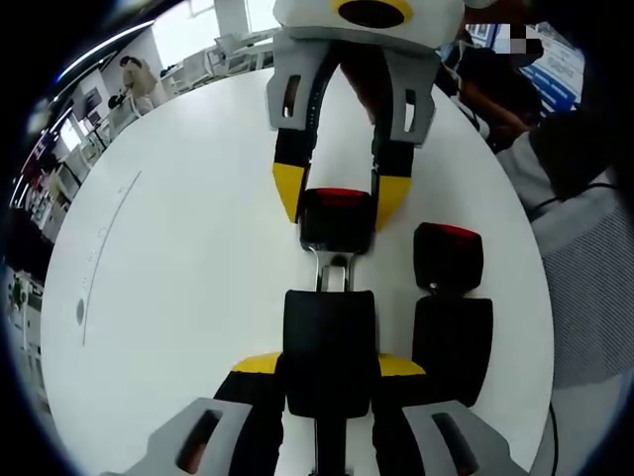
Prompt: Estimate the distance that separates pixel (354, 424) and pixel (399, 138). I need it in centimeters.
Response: 18.8cm

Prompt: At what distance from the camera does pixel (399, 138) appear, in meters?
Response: 0.112m

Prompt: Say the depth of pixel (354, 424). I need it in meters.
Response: 0.105m

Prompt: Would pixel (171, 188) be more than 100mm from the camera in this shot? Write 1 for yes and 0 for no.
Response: 1

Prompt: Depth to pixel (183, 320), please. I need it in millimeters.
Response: 135mm

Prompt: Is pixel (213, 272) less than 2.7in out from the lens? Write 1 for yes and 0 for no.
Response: 0

